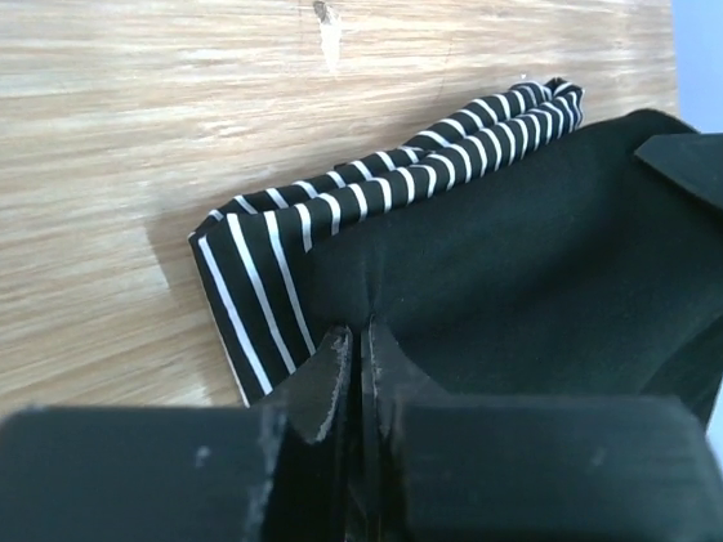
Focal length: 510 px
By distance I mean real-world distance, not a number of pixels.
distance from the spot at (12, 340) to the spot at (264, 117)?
9.9 cm.

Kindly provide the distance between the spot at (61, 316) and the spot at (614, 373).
16.9 cm.

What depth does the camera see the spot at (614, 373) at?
16.5 cm.

